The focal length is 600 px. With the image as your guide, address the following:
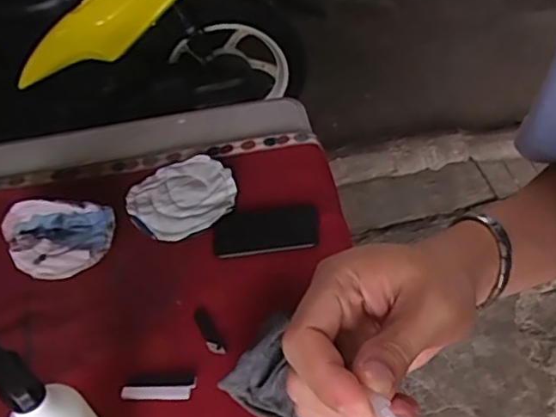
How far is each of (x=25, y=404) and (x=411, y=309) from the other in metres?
0.39

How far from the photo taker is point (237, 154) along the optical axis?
1.02 m

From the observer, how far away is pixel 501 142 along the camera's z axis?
1963 mm

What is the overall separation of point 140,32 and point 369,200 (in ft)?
2.75

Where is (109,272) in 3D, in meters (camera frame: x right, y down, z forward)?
(-0.236, 0.091, 0.876)

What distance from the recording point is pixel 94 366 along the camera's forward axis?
0.77m

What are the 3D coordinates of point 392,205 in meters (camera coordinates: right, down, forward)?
(0.372, -0.011, 1.920)

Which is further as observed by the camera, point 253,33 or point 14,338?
point 253,33

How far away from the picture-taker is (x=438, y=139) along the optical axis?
6.720 feet

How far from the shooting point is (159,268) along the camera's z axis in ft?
2.84

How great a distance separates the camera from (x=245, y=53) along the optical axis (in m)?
1.95

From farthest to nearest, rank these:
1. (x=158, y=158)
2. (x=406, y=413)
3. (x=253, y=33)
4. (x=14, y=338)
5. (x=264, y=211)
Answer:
(x=253, y=33)
(x=158, y=158)
(x=264, y=211)
(x=14, y=338)
(x=406, y=413)

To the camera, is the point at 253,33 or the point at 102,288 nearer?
the point at 102,288

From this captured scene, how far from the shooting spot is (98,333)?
80.9cm

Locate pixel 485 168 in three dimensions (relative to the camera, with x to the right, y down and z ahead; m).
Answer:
(0.691, -0.135, 1.937)

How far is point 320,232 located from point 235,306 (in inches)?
6.61

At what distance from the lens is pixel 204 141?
1038mm

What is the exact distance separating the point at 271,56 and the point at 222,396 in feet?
5.00

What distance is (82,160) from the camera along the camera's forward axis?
1061 mm

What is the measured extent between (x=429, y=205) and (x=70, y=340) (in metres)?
1.33

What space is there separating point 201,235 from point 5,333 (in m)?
0.28

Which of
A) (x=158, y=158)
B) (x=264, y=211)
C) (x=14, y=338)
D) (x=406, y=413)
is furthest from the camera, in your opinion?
(x=158, y=158)

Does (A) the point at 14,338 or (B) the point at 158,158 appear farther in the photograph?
(B) the point at 158,158
